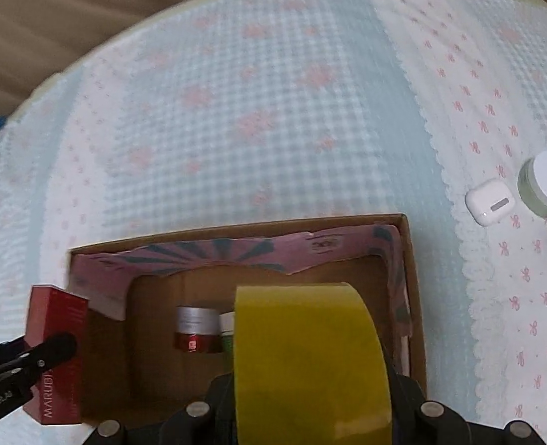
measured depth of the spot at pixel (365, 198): 29.5 cm
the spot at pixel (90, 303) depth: 26.4 cm
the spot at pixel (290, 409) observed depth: 6.6 cm
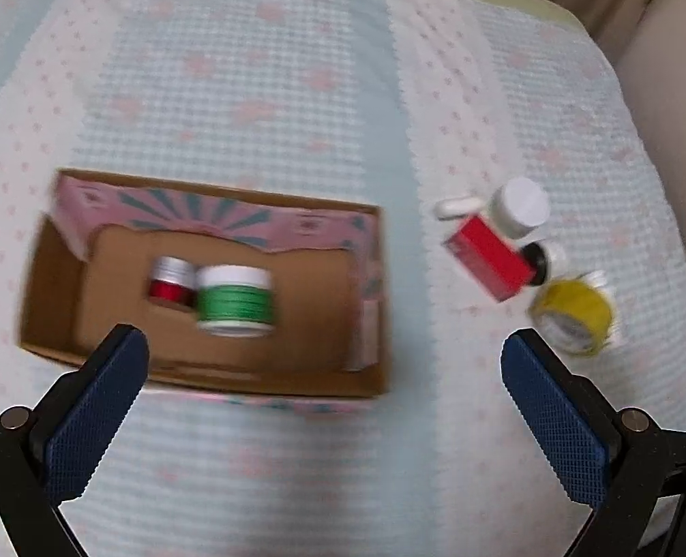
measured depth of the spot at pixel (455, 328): 44.0 cm
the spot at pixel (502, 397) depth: 42.3 cm
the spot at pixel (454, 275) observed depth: 46.0 cm
